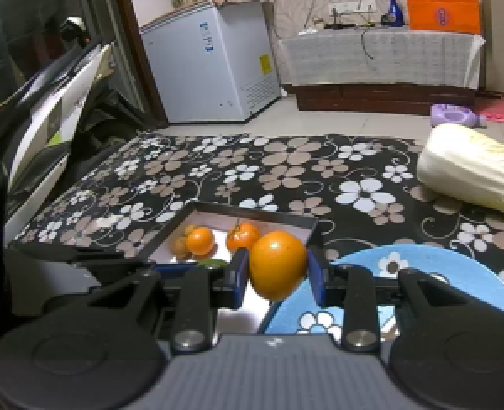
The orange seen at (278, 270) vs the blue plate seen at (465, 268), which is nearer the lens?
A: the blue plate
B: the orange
B
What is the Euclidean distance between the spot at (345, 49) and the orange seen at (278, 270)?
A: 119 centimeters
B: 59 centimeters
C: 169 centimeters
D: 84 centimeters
C
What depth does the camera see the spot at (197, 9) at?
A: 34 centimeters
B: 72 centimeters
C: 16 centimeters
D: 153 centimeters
D
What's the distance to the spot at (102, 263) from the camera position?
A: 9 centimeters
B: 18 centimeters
B
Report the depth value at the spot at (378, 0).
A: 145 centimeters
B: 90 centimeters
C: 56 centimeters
A
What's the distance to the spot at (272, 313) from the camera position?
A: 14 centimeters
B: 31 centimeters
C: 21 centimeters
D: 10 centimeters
C
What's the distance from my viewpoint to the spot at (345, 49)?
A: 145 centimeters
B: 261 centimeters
A
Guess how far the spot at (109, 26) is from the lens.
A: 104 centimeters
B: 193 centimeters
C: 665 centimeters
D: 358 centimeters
B
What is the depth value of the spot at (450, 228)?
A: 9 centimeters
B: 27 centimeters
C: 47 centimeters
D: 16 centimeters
B
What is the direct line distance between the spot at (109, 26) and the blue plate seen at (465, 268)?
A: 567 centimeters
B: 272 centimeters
B
